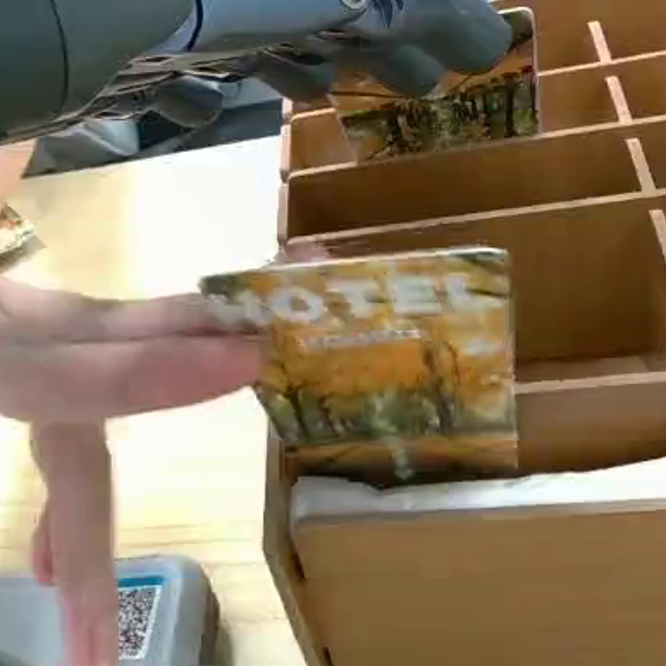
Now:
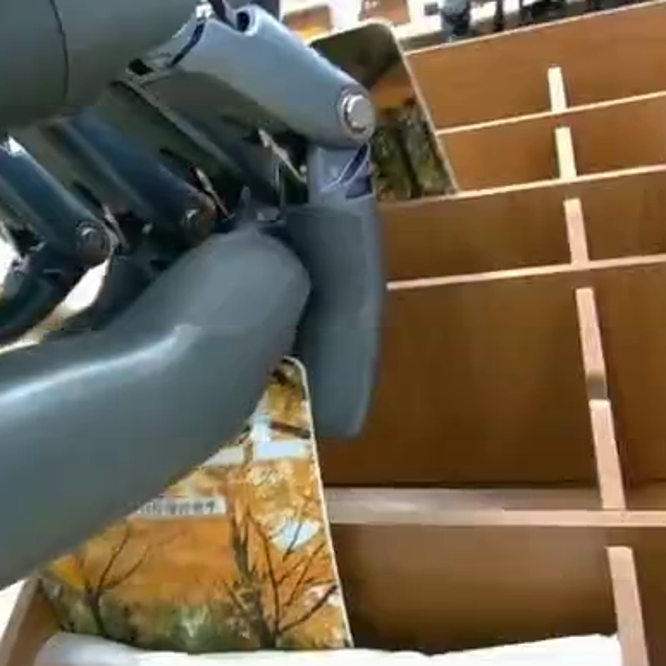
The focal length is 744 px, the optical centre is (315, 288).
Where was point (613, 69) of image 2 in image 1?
[640, 23]
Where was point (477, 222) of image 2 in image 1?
[552, 158]
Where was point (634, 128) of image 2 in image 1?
out of view
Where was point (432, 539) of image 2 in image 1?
[583, 400]
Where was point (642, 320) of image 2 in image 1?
out of view
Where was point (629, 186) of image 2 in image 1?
out of view
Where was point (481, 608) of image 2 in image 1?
[610, 444]
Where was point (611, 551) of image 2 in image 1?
out of view
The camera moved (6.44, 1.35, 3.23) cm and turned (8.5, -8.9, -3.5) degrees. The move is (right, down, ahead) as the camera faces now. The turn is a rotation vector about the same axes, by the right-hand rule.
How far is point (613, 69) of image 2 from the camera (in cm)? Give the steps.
Match in image 1: (640, 23)
Lens distortion: small
With the camera's turn undone = (640, 23) rotated by (-8.5, 8.9, 3.5) degrees = (785, 150)
Disparity in x = 785 - 613 = 172 px
Pixels from centre = 785 - 315 = 470 px
Depth = (focal length · move right - pixels from centre · move ahead) / disparity = (744 · 6.44 - 470 · 3.23) / 172 = (4791.36 - 1518.1) / 172 = 3273.26 / 172 = 19.0 cm
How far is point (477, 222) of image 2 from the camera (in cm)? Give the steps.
Match in image 1: (552, 158)
Lens distortion: small
With the camera's turn undone = (552, 158) rotated by (-8.5, 8.9, 3.5) degrees = (687, 284)
Disparity in x = 687 - 477 = 210 px
Pixels from centre = 687 - 315 = 372 px
Depth = (focal length · move right - pixels from centre · move ahead) / disparity = (744 · 6.44 - 372 · 3.23) / 210 = (4791.36 - 1201.56) / 210 = 3589.8 / 210 = 17.1 cm
